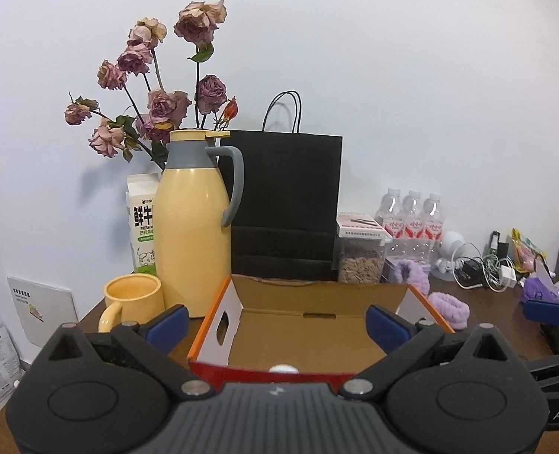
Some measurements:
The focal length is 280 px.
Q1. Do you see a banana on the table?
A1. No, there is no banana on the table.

Q2. Camera-to-desk at (x=503, y=317) range?
A2. About 44.2 cm.

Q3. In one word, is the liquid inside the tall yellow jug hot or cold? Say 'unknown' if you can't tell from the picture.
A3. Unknown

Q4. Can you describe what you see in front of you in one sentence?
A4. A wooden table holds an open box, a tall yellow jug, a yellow mug, dried-looking flowers, a black bag, clear bottles and some other items against a white wall.

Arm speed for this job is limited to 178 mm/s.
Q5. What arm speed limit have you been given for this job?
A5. 178 mm/s

